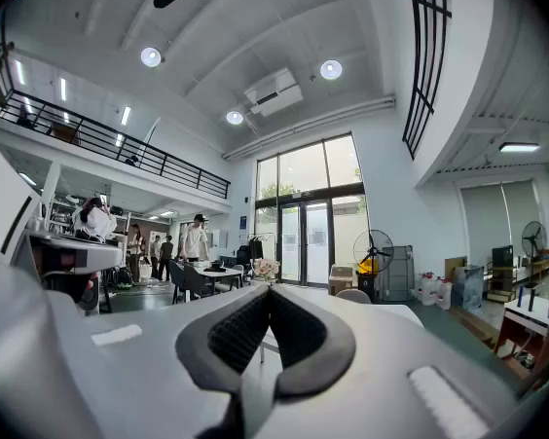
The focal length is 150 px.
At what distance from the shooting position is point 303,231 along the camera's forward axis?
4226 mm

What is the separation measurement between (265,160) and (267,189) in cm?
127.8

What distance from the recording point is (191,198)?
13.442ft

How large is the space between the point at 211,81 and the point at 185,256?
16.020 feet

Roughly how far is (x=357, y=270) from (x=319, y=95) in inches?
206.70

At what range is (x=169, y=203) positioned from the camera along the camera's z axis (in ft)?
14.910

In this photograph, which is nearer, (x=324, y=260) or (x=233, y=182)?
(x=324, y=260)

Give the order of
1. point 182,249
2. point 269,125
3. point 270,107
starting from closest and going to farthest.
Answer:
1. point 182,249
2. point 270,107
3. point 269,125

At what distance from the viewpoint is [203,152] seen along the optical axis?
4.755 metres

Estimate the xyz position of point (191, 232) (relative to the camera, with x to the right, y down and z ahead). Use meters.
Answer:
(-1.565, 0.252, 2.538)

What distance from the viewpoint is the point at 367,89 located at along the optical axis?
3.173 metres

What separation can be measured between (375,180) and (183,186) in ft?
16.984

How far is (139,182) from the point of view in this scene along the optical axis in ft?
9.044

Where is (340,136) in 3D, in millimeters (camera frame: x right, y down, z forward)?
(2091, -2581, 4021)

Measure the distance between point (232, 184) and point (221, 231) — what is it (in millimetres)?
1915

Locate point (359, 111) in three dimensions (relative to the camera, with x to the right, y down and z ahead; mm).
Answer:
(2424, -2993, 3201)

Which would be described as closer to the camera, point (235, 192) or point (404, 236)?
point (404, 236)

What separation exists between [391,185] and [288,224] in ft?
9.825

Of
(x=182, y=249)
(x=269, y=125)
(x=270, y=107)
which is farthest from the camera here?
(x=269, y=125)

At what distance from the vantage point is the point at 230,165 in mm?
5854

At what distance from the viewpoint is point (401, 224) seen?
2.719 m

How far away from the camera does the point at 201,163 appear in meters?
4.647

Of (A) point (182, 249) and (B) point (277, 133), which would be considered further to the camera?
(B) point (277, 133)
